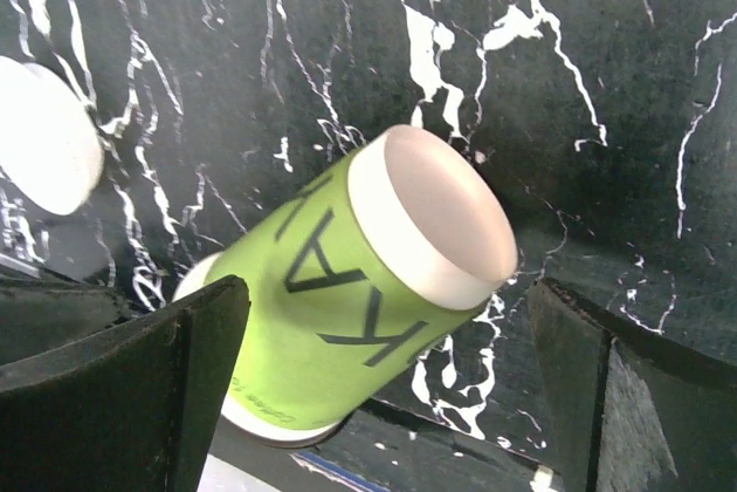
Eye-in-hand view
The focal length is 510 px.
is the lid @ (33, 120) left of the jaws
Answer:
Yes
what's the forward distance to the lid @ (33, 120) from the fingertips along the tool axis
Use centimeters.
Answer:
15
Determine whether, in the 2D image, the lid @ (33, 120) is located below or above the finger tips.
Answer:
Above
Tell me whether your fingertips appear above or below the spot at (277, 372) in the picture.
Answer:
Above
